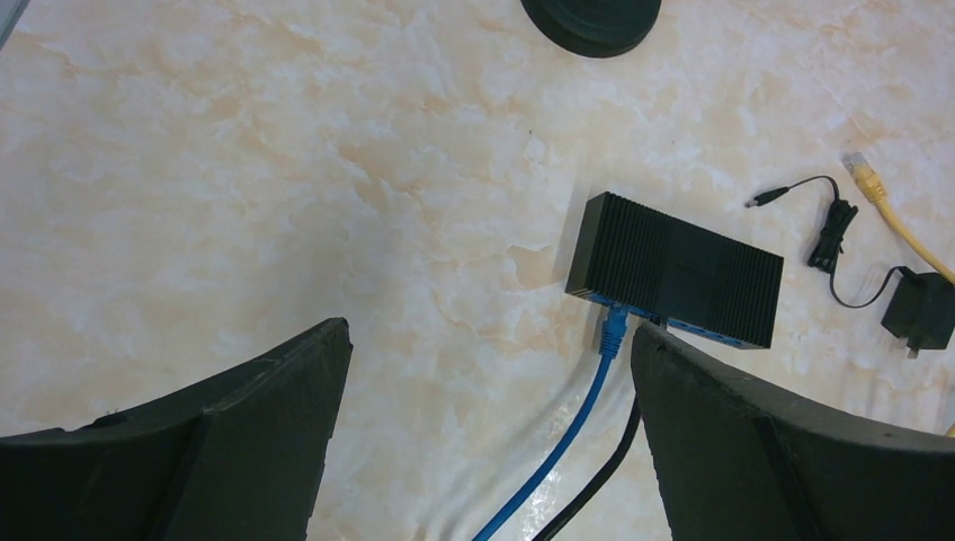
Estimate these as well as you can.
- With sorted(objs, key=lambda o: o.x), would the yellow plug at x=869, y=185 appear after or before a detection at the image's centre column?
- after
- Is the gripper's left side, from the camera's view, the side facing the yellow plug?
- no
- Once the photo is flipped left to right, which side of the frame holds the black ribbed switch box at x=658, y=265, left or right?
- left
